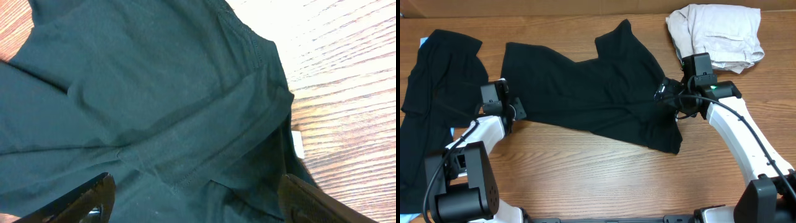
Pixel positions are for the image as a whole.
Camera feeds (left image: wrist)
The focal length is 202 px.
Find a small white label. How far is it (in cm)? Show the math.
Pixel: (298, 144)
Edge pixels: (295, 130), (300, 158)
Span in the image = √((300 − 295)² + (158 − 130)²) = 28 px
True span ≈ 2.7 cm
Depth = focal length × true span / span in the image = 202 × 2.7 / 28 = 19.5 cm
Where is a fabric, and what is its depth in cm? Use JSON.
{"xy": [155, 93], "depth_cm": 22.5}
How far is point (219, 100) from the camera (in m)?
0.201
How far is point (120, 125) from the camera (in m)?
0.246
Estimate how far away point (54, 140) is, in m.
0.285
